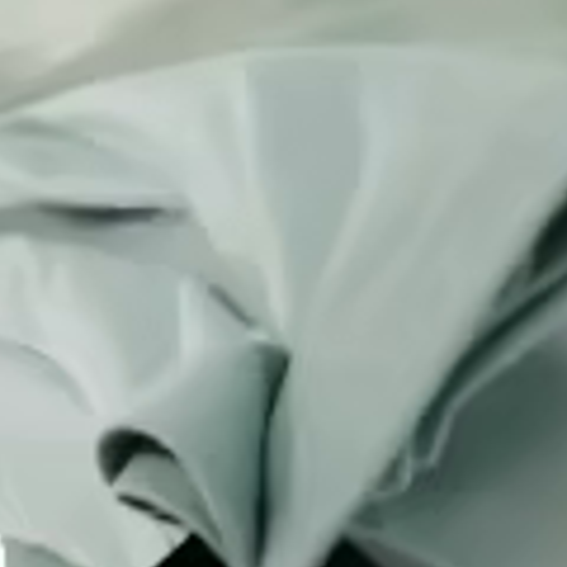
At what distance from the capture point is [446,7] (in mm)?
248

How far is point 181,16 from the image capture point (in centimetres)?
31.7

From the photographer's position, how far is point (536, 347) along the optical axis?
24.6 cm

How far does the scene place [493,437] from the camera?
26.2 centimetres

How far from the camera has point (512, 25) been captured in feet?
0.78

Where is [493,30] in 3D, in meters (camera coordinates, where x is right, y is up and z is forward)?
(0.046, 0.055, 0.240)

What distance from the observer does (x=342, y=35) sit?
27.3 centimetres

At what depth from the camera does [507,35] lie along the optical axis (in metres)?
0.24

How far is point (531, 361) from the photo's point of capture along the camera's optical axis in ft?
0.82

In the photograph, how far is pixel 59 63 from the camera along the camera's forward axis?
366mm
